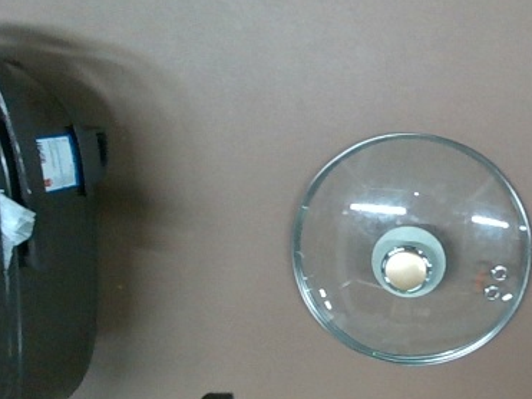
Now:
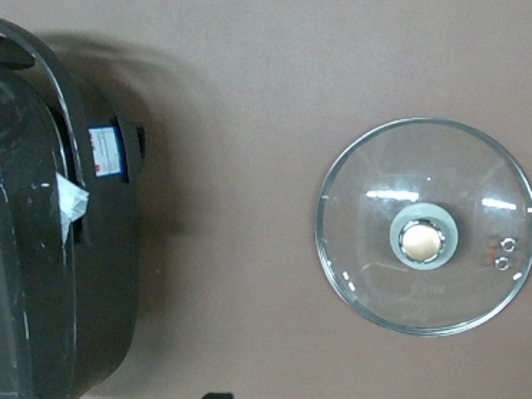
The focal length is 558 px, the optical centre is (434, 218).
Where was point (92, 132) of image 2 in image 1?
[42, 143]
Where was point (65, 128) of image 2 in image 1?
[8, 141]
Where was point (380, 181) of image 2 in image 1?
[363, 199]
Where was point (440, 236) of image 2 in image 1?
[427, 263]
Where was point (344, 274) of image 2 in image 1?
[321, 292]
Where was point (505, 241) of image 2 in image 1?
[496, 269]
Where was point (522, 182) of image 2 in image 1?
[515, 204]
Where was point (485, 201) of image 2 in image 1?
[475, 224]
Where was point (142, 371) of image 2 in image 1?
[103, 390]
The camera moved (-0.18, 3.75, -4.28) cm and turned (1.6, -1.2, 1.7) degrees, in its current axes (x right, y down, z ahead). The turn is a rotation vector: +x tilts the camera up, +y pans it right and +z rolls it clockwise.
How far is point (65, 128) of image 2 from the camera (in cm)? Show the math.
Same point in image 1: (8, 141)
Lens distortion: too large to triangulate
Depth by eye ≈ 46.7 cm
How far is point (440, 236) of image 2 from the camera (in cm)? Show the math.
Same point in image 1: (427, 263)
Lens distortion: small
With the camera's turn undone = (427, 263) rotated by (-1.6, 1.2, -1.7) degrees = (440, 279)
Shift in y = 279 - 236 = 43 px
Pixels from centre = 279 - 218 = 61 px
Depth = (focal length * move down - pixels from centre * move ahead) / shift = (558 * 3.75 - 61 * (-4.28)) / 43 = (2092.5 - (-261.08)) / 43 = 2353.58 / 43 = 54.7 cm
